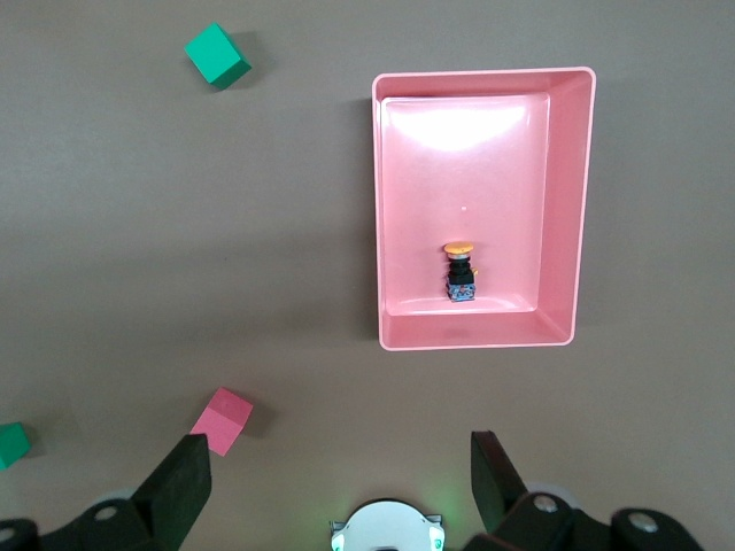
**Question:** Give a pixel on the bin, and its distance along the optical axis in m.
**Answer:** [481, 76], 0.490 meters

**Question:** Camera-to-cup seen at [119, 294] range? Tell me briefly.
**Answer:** I can't tell, because I don't see any cup.

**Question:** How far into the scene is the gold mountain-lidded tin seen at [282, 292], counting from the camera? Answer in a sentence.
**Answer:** This image doesn't seem to have a gold mountain-lidded tin in it.

